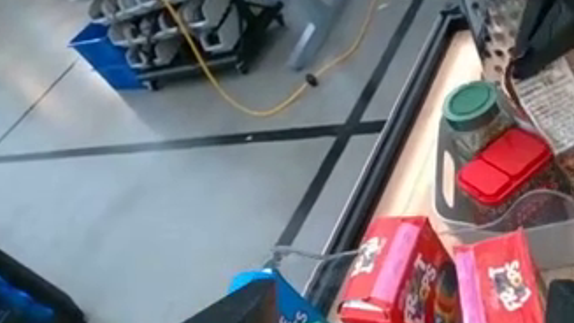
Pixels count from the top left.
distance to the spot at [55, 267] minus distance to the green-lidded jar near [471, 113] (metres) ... 2.5
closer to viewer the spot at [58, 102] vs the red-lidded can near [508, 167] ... red-lidded can near [508, 167]
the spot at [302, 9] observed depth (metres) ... 3.4
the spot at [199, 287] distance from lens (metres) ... 2.2
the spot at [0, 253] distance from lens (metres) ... 2.3
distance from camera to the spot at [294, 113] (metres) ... 2.7
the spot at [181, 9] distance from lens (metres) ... 3.2
